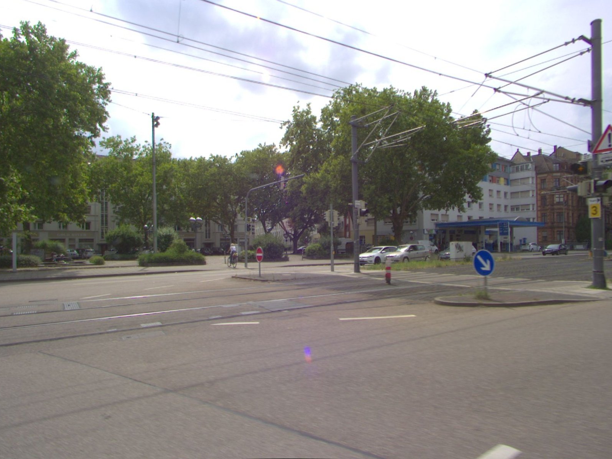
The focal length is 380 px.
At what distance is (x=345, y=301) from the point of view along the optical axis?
950 centimetres

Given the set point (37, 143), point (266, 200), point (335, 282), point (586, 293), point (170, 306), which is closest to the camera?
point (170, 306)

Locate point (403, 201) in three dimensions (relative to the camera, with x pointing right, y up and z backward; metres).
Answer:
(12.06, 3.39, -47.33)

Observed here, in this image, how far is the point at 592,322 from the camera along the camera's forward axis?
700 cm

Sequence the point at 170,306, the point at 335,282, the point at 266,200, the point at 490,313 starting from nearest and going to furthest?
1. the point at 490,313
2. the point at 170,306
3. the point at 335,282
4. the point at 266,200

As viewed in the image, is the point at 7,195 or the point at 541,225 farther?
the point at 541,225

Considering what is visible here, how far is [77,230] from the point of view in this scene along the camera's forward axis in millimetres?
69857

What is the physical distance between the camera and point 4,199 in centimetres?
3419

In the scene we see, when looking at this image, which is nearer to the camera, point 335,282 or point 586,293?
point 586,293

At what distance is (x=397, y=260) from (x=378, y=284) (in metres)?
13.4

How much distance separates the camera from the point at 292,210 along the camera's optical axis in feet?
206

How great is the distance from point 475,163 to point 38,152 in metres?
45.5

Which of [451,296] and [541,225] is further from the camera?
[541,225]

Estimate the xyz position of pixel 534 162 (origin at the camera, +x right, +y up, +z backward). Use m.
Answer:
(48.59, 13.58, -82.49)

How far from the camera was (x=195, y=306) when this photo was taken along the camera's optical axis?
8.73m

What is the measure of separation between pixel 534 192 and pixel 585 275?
7548 cm

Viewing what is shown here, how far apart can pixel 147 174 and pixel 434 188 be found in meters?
37.5

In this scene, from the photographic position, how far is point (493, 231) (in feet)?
217

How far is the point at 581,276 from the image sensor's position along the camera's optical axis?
16.2 m

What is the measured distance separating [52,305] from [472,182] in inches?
1644

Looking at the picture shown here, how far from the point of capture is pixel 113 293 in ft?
37.1

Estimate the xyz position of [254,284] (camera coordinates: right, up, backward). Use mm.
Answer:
(-1947, -1980, -13999)

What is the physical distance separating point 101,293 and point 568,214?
93089mm
